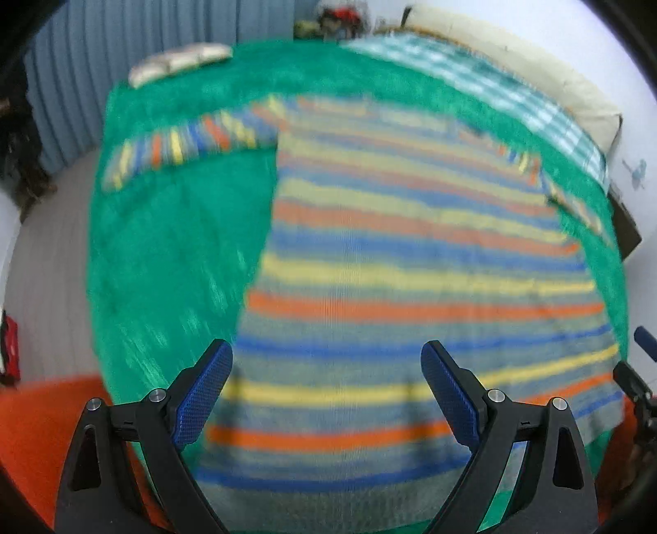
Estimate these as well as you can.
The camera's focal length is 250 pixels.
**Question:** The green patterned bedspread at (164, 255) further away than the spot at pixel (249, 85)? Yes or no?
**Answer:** no

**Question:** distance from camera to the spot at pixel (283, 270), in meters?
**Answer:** 0.168 meters

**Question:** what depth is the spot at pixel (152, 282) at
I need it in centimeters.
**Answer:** 15.2 centimeters

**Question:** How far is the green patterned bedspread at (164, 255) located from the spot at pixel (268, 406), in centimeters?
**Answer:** 13.3 centimeters

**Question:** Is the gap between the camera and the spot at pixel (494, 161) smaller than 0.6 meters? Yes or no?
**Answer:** yes

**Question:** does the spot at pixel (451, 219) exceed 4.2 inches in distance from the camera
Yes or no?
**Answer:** yes

